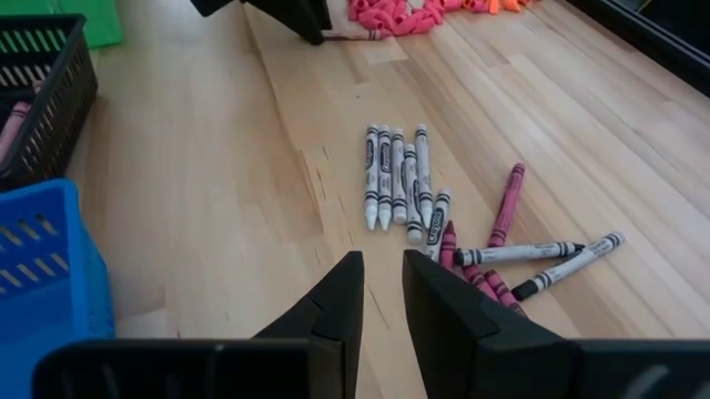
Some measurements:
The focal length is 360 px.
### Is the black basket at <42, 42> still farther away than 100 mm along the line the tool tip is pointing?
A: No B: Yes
B

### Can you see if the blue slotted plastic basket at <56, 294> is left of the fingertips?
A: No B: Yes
B

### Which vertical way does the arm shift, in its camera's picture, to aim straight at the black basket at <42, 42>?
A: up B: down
A

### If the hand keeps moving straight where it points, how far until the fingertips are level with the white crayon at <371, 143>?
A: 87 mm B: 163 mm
B

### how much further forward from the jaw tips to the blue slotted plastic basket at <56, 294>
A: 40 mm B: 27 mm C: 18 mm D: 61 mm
D

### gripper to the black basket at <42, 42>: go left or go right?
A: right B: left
B

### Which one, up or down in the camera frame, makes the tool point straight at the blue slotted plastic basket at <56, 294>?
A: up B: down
B

